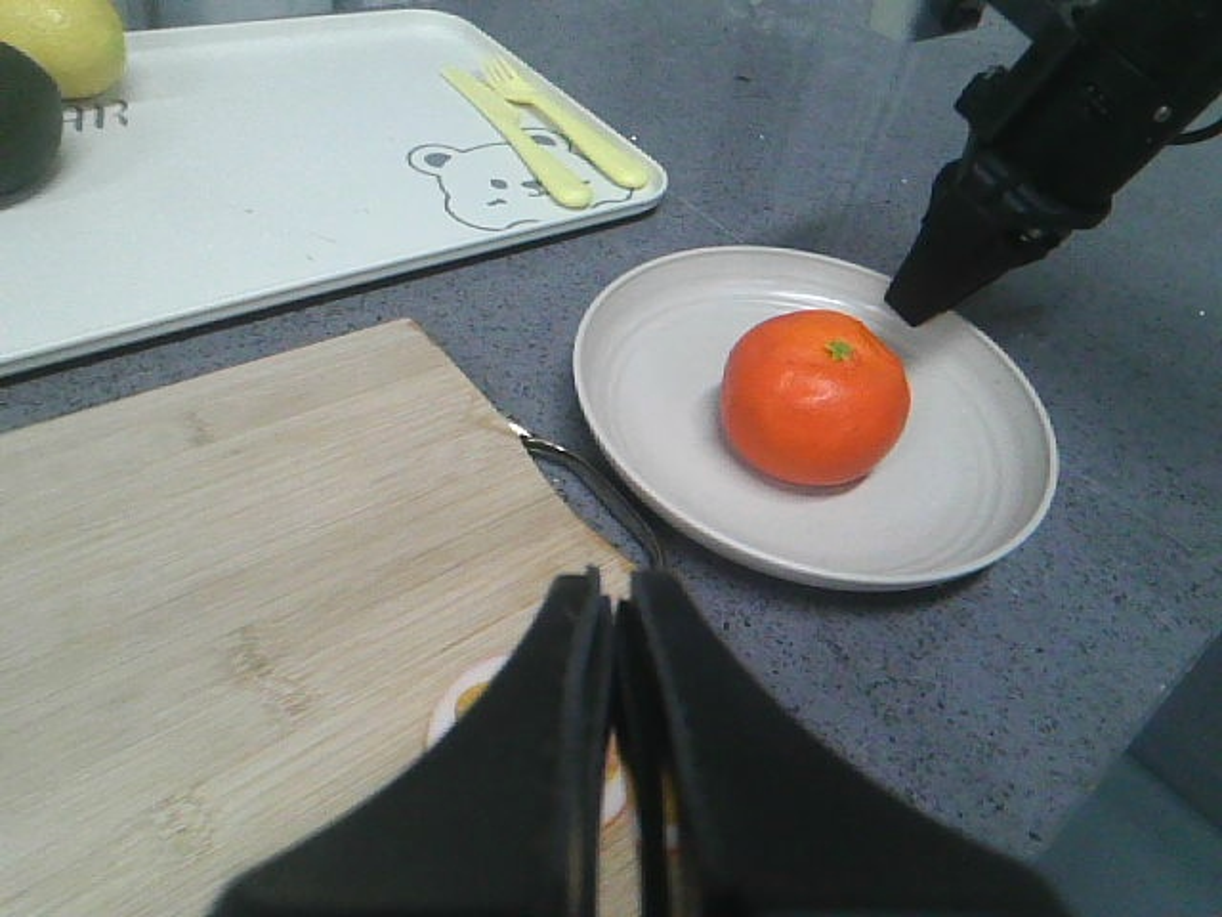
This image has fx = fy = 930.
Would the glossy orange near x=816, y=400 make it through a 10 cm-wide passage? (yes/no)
Yes.
